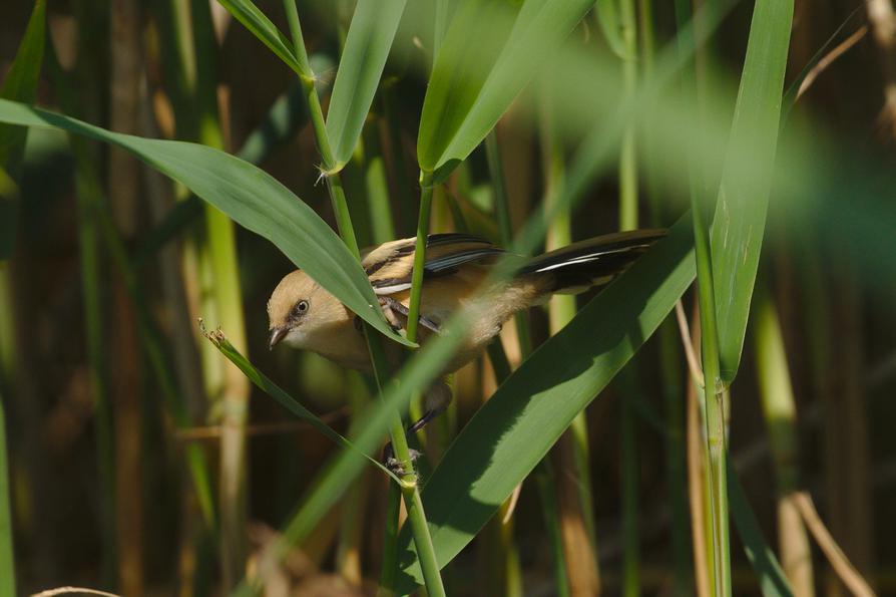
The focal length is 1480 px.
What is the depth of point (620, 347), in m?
0.477
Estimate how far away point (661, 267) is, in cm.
47.8
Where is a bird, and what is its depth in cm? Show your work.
Location: (445, 296)
Edges: (271, 332), (664, 233)
Apparent span = √((664 - 271)² + (332 - 233)²) = 405 px
True span ≈ 15.0 cm
Distance = focal length · true span / apparent span = 1480 · 15.0 / 405 = 54.8 cm
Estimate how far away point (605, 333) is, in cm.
48.0
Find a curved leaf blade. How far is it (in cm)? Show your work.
Location: (548, 399)
Edges: (401, 589), (690, 228)
Apparent span = √((690 - 401)² + (589 - 228)²) = 462 px
True span ≈ 14.9 cm
Distance = focal length · true span / apparent span = 1480 · 14.9 / 462 = 47.7 cm
